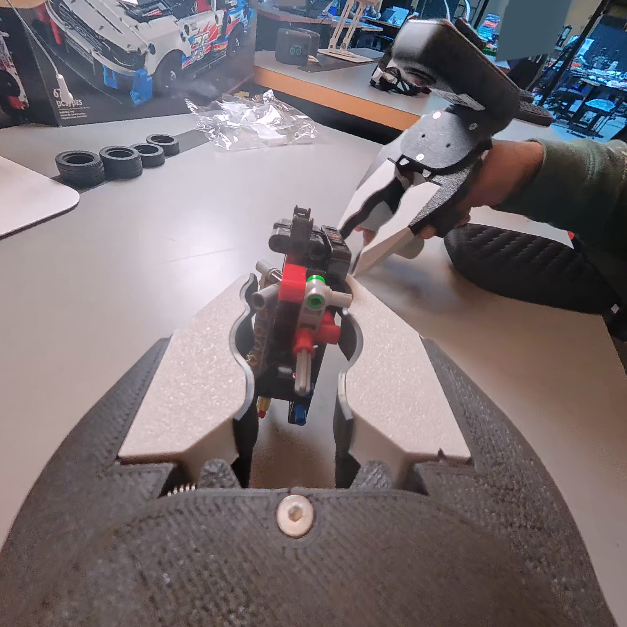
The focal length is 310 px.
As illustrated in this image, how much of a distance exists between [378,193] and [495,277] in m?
0.156

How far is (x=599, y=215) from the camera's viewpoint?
1.040 feet

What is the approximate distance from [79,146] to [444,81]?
17.38 inches

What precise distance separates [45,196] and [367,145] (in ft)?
1.777

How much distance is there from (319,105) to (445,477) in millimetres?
764

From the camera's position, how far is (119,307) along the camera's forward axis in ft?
0.744

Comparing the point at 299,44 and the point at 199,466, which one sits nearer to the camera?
the point at 199,466

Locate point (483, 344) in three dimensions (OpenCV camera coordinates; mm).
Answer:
(150, 27, 285)

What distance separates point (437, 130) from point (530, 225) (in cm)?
31.8

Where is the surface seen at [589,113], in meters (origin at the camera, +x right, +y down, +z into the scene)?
(4.242, -3.109, 4.915)

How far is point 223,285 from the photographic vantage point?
26.8 cm

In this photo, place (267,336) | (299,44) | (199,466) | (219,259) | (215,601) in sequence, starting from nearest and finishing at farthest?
(215,601) < (199,466) < (267,336) < (219,259) < (299,44)

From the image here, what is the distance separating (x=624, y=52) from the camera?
473.4cm

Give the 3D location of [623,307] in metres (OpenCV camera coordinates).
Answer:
(0.754, -0.017, 0.798)

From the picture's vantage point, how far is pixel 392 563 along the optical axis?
47mm

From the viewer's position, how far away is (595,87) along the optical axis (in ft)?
15.626

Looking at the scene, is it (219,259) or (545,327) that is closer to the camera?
(219,259)

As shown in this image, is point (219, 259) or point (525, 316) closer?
point (219, 259)

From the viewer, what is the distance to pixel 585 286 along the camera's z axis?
35.1cm

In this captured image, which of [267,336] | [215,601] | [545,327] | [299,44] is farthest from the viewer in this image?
[299,44]

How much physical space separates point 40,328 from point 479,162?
0.346 m

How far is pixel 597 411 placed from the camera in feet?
0.851

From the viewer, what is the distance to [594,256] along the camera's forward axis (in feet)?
1.288
